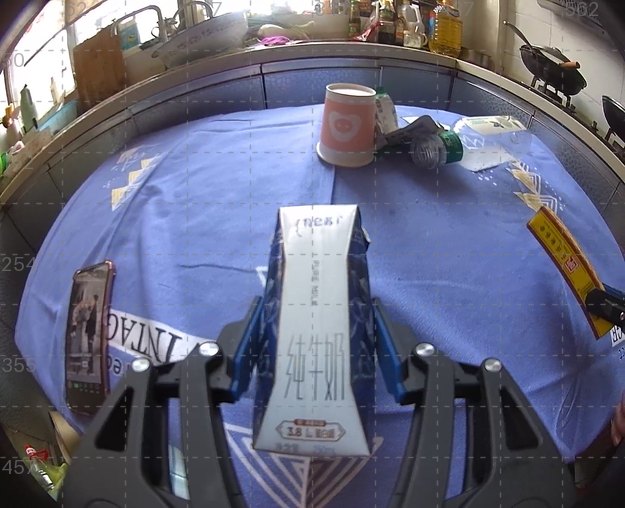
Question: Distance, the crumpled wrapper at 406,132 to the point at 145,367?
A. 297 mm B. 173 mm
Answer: A

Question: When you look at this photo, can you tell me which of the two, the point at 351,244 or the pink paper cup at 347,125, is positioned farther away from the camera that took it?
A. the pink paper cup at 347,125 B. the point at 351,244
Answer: A

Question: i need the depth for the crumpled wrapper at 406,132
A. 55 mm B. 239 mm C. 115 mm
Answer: B

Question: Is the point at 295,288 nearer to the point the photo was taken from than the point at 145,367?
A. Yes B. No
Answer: B

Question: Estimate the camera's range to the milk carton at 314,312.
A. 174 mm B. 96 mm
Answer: B

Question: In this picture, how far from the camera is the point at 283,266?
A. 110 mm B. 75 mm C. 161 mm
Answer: A

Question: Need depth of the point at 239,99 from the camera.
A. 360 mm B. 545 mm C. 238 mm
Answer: B

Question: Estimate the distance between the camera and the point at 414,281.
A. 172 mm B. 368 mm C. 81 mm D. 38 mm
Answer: A

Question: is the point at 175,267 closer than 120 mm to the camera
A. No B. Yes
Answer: A

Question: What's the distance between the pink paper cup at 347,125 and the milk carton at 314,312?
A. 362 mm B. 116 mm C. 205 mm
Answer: C

